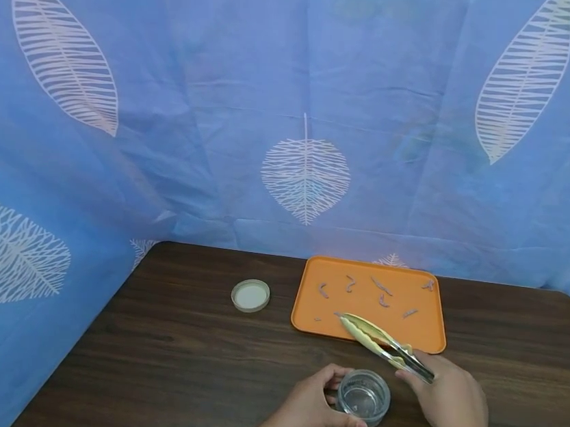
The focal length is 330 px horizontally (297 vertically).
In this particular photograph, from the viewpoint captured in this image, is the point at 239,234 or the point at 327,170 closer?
the point at 327,170

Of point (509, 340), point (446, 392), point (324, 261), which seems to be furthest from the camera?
point (324, 261)

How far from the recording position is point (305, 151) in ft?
1.858

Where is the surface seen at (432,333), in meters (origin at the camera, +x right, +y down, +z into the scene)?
(0.288, 0.261, 0.607)

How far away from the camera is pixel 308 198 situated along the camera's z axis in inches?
25.29

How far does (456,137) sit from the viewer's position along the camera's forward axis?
471 mm

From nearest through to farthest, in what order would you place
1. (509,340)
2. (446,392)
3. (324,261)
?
(446,392) < (509,340) < (324,261)

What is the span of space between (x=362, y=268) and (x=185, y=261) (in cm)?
41.6

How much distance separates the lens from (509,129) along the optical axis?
0.447m

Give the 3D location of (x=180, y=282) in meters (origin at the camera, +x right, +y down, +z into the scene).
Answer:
(-0.226, 0.168, 0.732)

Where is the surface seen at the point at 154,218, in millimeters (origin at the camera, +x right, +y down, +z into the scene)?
(-282, 13, 736)

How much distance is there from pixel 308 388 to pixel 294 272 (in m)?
0.304

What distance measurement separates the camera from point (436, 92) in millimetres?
437

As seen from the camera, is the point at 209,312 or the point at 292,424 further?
the point at 209,312

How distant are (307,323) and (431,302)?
270mm

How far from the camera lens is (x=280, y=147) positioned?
563 millimetres

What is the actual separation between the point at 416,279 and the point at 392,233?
14.5cm

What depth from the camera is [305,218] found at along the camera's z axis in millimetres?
683

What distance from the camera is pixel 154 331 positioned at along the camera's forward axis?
0.643 m

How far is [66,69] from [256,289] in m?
0.512

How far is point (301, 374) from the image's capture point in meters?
0.567

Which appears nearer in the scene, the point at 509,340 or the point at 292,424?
the point at 292,424

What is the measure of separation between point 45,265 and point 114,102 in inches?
11.66
